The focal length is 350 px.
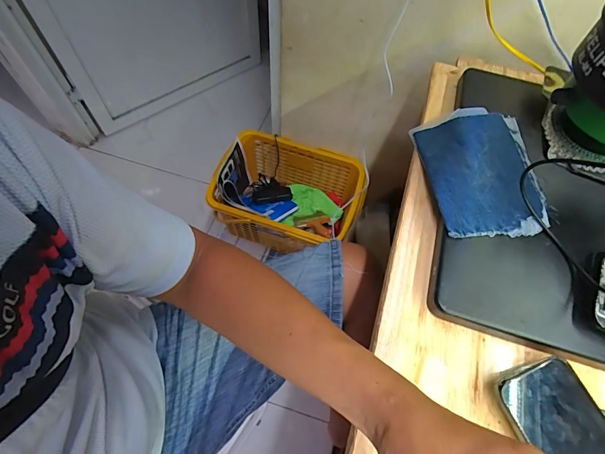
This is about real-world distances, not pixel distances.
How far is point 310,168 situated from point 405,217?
22.14 inches

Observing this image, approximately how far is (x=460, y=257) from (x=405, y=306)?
0.257ft

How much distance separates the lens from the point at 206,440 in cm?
44.6

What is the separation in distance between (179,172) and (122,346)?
0.915m

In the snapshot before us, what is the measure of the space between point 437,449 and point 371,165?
766 mm

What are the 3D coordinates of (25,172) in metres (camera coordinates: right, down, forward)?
(-0.154, -0.030, 0.195)

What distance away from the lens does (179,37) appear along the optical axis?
1.242 metres

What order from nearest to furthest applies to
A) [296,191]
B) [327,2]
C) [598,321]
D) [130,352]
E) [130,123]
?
[598,321] < [130,352] < [327,2] < [296,191] < [130,123]

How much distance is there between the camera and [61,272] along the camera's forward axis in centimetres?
22.8

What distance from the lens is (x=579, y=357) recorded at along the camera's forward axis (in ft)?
1.087

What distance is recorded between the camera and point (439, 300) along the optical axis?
341 mm

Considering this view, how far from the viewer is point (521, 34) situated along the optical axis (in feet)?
1.579

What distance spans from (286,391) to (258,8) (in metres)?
1.694

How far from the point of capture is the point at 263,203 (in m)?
0.939

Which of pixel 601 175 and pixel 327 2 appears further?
pixel 327 2

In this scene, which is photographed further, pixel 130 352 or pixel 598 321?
pixel 130 352

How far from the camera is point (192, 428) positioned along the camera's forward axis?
0.434 m

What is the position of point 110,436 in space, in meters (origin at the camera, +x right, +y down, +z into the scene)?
(-0.177, 0.193, 0.323)

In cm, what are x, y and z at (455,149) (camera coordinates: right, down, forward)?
(18.6, -9.4, 42.6)

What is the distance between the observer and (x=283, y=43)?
68.5cm

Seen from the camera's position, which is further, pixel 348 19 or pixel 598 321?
pixel 348 19

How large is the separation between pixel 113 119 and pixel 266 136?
0.647 meters

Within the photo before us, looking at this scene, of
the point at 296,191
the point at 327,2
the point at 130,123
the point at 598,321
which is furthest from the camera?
the point at 130,123
